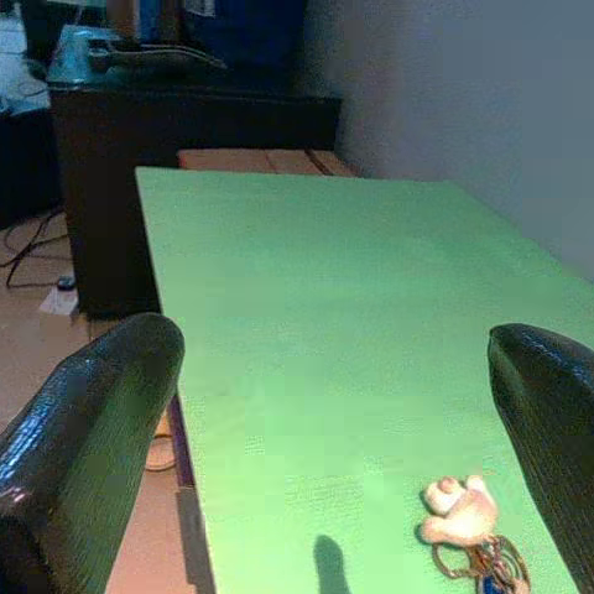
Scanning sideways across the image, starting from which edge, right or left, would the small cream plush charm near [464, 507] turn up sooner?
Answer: right
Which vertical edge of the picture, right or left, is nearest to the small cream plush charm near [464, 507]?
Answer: right
